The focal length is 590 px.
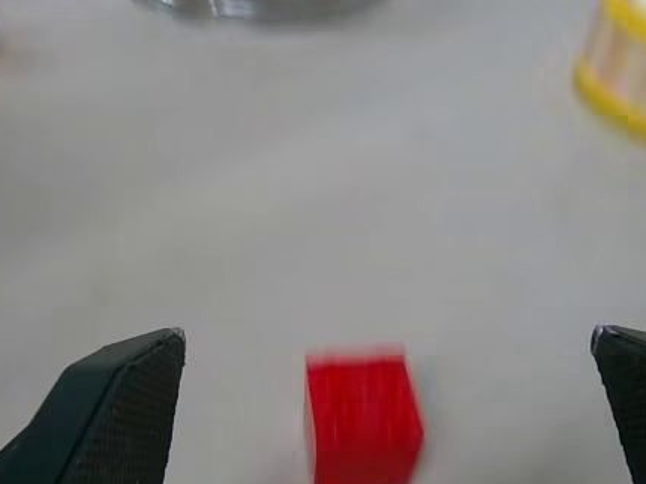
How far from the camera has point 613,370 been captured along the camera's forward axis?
94 mm

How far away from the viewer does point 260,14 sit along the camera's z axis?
1.451 feet

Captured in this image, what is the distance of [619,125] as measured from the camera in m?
0.356

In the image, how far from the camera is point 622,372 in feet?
0.298

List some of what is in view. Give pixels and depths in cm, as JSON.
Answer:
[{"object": "red cube", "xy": [364, 421], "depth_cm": 15.4}]

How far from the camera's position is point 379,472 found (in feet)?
0.522

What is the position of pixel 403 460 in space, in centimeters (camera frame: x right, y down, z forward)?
(2.2, 5.9, 15.5)

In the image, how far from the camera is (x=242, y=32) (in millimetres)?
434

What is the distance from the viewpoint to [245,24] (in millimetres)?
445

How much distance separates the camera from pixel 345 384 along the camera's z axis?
0.163 m

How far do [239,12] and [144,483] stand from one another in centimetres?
41.4

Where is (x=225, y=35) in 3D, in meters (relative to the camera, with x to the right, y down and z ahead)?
(-0.069, -0.147, 0.430)
